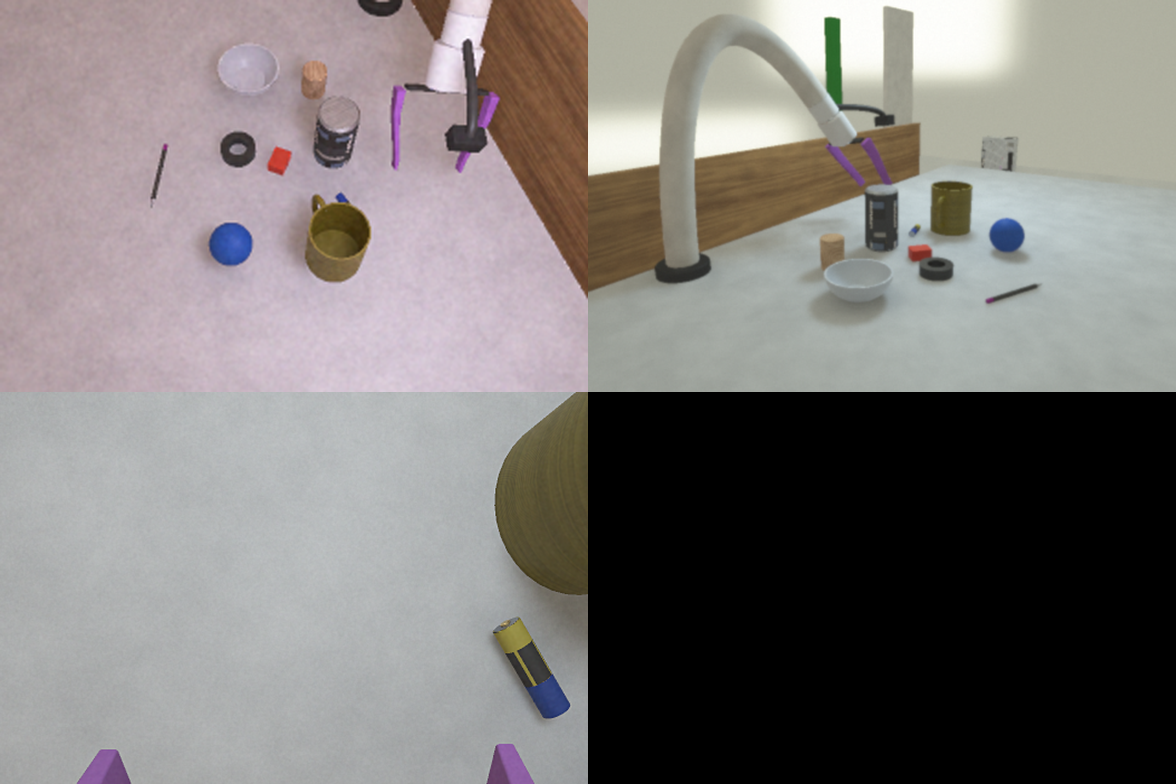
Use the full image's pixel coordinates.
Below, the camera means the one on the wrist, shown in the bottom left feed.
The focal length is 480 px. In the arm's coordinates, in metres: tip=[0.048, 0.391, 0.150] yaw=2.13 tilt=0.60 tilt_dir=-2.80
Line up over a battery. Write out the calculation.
Battery: at (531, 668)
Where the gripper would land, going straight down: (295, 715)
Offset right in the picture ≈ 0.109 m
Offset up in the picture ≈ 0.020 m
Picture right, in the arm's axes = (cos(yaw), sin(yaw)) = (cos(2.13), sin(2.13)) = (-0.531, 0.848)
Picture up, in the arm's axes = (-sin(yaw), cos(yaw)) = (-0.848, -0.531)
Move = offset right × picture right + offset up × picture up = 0.109 × (-0.531, 0.848) + 0.020 × (-0.848, -0.531) = (-0.075, 0.082) m
Goal = tip + move = (0.048, 0.391) + (-0.075, 0.082) = (-0.027, 0.473) m
Length of the move = √((-0.075)² + 0.082²) = 0.111 m
Lined up to begin with (within 0.02 m)? 0.111 ≥ 0.02, so no
